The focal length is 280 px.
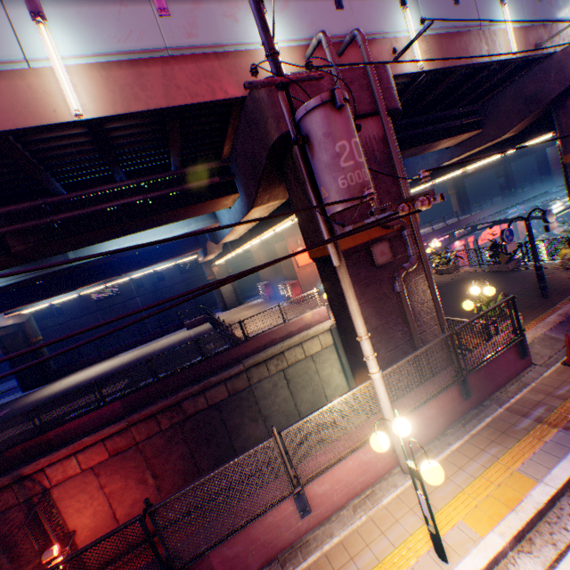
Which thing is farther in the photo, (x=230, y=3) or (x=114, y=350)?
(x=114, y=350)

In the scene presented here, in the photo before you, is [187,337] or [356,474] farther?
[187,337]

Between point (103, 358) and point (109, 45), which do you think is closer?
point (109, 45)

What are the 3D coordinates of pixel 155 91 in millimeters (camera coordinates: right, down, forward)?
(-3002, -4487, 6602)

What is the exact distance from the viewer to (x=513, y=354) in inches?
302

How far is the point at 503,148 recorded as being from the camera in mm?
15984

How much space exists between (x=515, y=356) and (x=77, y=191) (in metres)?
13.4

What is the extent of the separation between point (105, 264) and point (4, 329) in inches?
536

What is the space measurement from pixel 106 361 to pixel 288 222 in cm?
2948

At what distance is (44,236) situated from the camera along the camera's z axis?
8.65 metres

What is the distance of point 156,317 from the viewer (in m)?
45.6

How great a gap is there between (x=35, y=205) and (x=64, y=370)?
101 feet

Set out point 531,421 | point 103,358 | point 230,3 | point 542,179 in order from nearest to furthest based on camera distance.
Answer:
point 531,421
point 230,3
point 103,358
point 542,179

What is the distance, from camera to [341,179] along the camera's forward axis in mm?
4203

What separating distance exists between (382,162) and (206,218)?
34.1 ft

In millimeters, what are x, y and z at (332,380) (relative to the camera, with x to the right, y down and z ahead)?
(2973, 5973, 17781)

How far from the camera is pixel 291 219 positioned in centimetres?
1188

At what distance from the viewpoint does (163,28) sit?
261 inches

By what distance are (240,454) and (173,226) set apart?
12.8 metres

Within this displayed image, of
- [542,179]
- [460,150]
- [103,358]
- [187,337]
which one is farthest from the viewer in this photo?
[542,179]

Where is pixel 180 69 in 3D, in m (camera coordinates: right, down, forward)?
(-2.49, -5.13, 6.79)

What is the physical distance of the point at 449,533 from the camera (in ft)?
15.5

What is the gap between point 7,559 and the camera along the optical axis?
1218cm
